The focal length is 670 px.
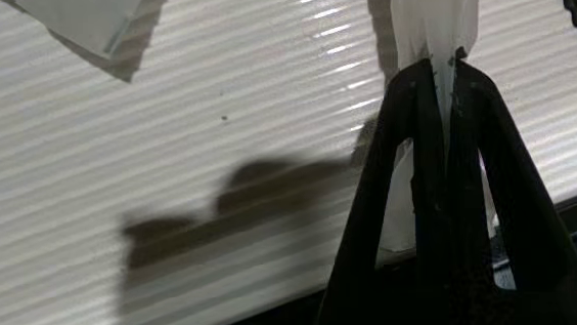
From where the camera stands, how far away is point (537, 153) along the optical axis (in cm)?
15.2

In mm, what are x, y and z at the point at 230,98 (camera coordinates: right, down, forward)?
(-14, -16, 170)

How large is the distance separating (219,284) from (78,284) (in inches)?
1.29

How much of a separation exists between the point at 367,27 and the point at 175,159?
0.06 meters

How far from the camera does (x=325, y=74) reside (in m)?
0.17

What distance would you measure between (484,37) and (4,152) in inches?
4.75

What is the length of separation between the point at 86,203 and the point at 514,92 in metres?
0.11

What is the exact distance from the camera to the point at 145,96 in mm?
173

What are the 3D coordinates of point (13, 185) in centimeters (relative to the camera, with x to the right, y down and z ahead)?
(-6.4, 0.5, 16.9)

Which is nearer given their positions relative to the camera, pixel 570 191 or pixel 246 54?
pixel 570 191

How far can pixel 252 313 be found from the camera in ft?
0.51

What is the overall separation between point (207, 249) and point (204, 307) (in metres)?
0.01

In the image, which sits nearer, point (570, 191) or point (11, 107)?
point (570, 191)

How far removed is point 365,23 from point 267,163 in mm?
44

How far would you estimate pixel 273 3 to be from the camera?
0.573ft

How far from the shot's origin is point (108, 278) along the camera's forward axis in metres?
0.16

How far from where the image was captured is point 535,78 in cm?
15.6

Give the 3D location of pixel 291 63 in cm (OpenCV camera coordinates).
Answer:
(0.1, -2.5, 17.0)

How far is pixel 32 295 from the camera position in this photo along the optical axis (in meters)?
0.16

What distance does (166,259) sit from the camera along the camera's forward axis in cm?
16.1
